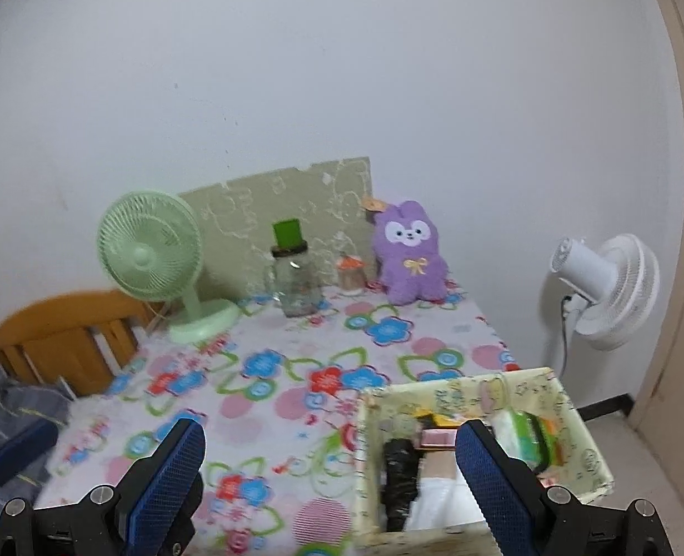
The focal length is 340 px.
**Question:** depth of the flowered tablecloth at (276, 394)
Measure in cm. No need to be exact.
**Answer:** It's about 47 cm away.

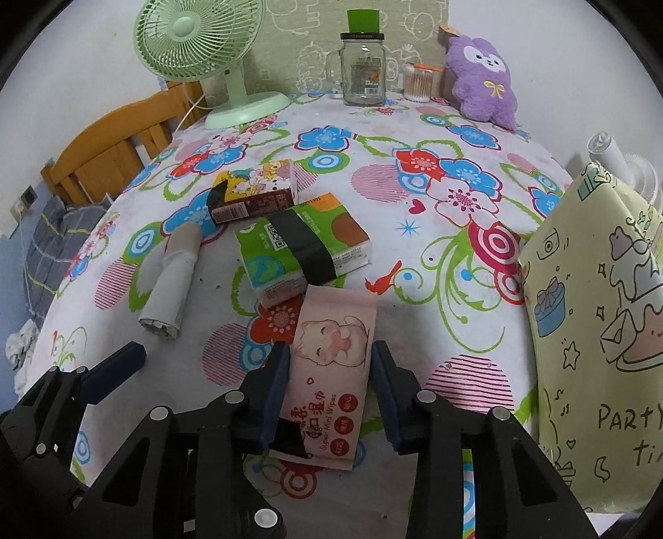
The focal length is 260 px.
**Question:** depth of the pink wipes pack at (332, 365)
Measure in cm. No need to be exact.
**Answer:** It's about 12 cm away.

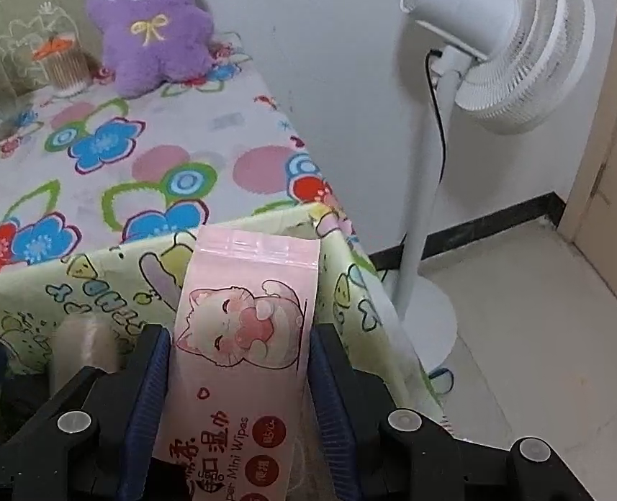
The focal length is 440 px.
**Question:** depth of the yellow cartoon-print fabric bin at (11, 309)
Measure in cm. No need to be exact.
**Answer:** It's about 17 cm away.

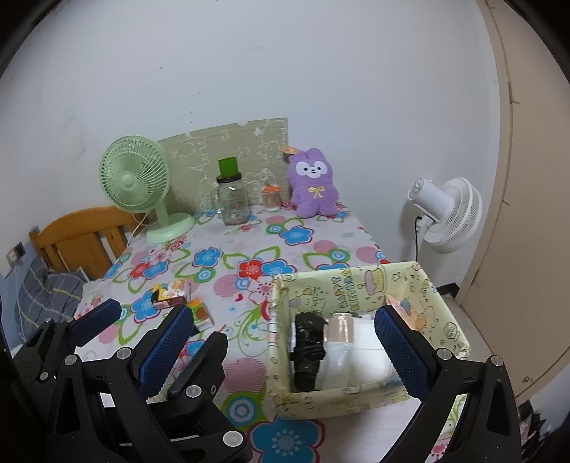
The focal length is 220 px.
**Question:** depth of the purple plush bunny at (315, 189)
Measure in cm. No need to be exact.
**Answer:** It's about 59 cm away.

